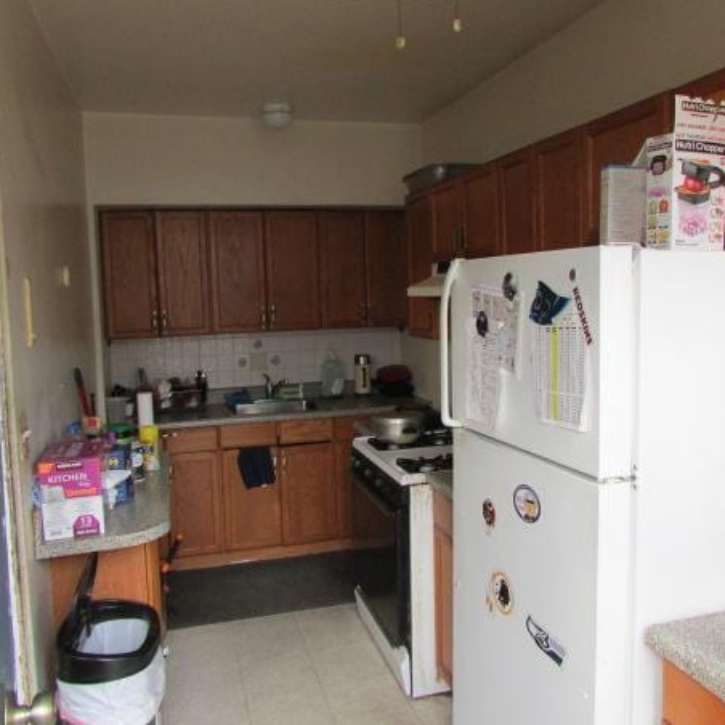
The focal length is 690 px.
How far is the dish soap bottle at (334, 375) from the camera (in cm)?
457.4
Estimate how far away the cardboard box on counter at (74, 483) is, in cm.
205.1
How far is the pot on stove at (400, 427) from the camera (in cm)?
311.7
